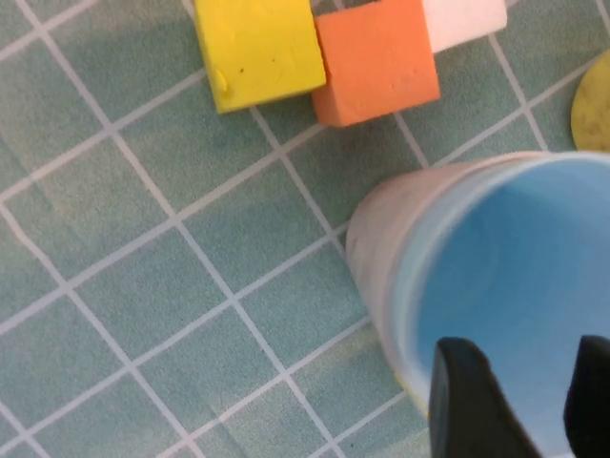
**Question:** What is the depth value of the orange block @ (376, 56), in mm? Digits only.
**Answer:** 187

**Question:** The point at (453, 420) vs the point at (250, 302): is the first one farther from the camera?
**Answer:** nope

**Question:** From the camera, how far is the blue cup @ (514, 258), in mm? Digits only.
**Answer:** 207

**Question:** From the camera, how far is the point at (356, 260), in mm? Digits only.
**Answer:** 204

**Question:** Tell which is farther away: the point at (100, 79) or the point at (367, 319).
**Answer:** point at (367, 319)

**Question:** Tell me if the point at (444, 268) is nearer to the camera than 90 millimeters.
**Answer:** nope

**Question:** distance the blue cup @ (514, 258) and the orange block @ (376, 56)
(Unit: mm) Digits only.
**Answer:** 86

